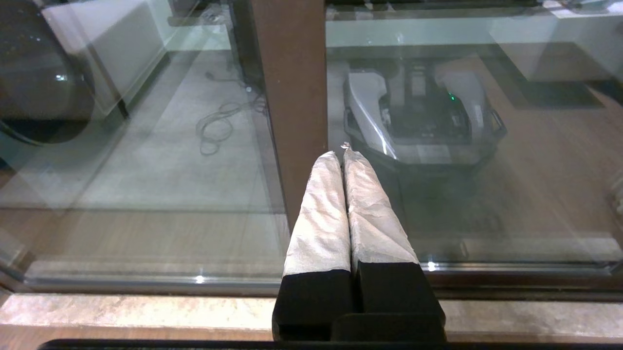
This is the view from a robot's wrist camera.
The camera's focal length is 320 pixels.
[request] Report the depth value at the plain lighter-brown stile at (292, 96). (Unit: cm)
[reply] Depth: 20.0 cm.
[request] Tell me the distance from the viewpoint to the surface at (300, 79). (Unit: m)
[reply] Depth: 0.190 m.
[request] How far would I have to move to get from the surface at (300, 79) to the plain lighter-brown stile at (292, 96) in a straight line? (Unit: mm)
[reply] Straight line: 14 mm.
